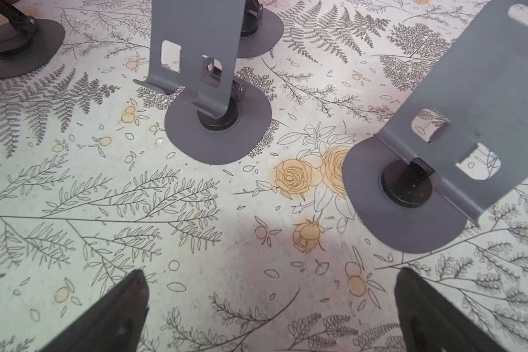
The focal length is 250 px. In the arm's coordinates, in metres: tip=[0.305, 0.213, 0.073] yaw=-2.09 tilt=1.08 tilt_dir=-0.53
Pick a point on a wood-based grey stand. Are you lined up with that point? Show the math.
Wood-based grey stand: at (219, 113)
Spot straight below the gripper: (267, 299)
Gap right in the image: about -0.029 m
Gap up in the image: about 0.086 m
Image right, in the arm's axes = (cos(yaw), sin(yaw)) = (cos(-2.09), sin(-2.09)) = (-0.496, -0.868)
Image up, in the arm's axes = (-sin(yaw), cos(yaw)) = (0.868, -0.496)
Move = gap right * image right + gap up * image up = -0.029 * (-0.496, -0.868) + 0.086 * (0.868, -0.496) = (0.089, -0.017) m
New position = tip + move = (0.305, 0.213) + (0.089, -0.017) = (0.394, 0.196) m
Length of the move = sqrt(0.089^2 + (-0.017)^2) = 0.091 m
Lined up (within 0.02 m)? 0.091 >= 0.02, so no
